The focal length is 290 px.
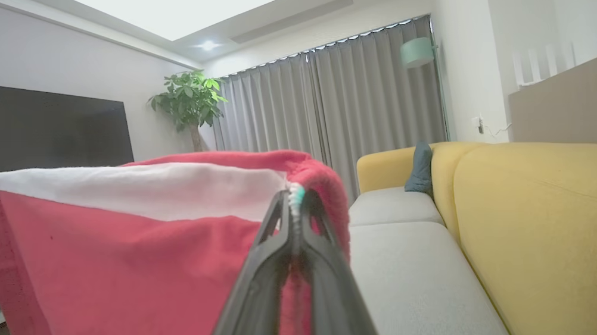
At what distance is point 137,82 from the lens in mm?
3105

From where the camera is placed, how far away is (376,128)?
362.1cm

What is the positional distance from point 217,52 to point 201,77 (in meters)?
0.824

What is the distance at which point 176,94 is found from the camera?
3271 mm

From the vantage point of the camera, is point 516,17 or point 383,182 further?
point 383,182

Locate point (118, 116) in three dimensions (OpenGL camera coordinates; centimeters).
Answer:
(-171.3, 48.8, -274.5)

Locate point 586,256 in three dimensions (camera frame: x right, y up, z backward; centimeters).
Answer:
(36.1, -11.1, -35.4)

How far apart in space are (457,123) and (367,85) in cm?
125.9

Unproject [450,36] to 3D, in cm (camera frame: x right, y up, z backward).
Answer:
(126.8, 109.3, -246.0)

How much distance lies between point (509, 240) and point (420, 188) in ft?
5.376

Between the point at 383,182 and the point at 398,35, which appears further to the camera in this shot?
the point at 398,35

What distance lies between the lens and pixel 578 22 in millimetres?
1202

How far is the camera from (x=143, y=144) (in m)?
3.049

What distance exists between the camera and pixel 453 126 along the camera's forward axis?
2.913 meters

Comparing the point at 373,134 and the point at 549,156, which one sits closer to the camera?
the point at 549,156

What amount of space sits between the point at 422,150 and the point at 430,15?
80.14 inches

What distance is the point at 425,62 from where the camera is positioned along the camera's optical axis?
114.77 inches

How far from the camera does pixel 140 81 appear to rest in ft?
10.348

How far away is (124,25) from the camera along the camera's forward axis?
291.2cm

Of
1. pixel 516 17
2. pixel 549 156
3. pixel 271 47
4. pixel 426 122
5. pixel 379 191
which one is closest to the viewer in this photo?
pixel 549 156

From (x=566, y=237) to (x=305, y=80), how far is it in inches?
144.82

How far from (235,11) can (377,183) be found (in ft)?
7.695

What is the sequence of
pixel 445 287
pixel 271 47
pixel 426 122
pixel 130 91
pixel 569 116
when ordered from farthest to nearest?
pixel 271 47, pixel 426 122, pixel 130 91, pixel 569 116, pixel 445 287
